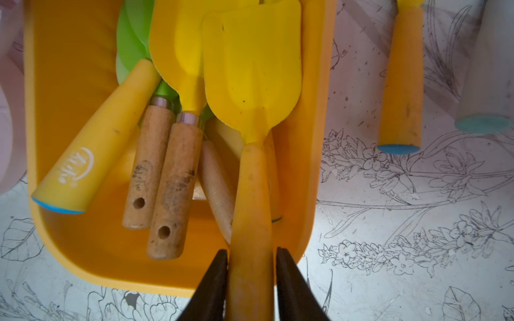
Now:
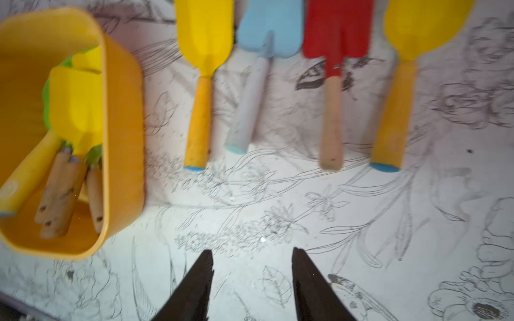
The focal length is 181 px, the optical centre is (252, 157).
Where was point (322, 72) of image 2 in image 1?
out of view
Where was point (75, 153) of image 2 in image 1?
[188, 109]
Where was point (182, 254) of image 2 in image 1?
[327, 271]
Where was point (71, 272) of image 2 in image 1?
[135, 295]
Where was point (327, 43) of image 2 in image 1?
out of view
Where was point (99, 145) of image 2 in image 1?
hidden
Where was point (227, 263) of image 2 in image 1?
[395, 282]
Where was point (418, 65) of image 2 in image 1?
out of view
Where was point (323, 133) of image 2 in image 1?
out of view
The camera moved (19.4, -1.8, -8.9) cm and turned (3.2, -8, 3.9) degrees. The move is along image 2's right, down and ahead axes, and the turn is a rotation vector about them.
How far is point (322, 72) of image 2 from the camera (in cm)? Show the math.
In image 1: out of view, so can't triangulate
Depth ~ 20.3 cm
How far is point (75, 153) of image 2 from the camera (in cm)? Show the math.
In image 1: (188, 109)
Lens distortion: small
Corrected for the turn = (188, 109) rotated by (-3.2, 8, -3.9) degrees = (213, 125)
Parallax in x = 213 - 75 = 138 px
Pixels from centre = 213 - 252 = -39 px
Depth = (focal length * move right - pixels from centre * move ahead) / parallax = (181 * 19.4 - (-39) * (-8.9)) / 138 = (3511.4 - 347.1) / 138 = 3164.3 / 138 = 22.9 cm
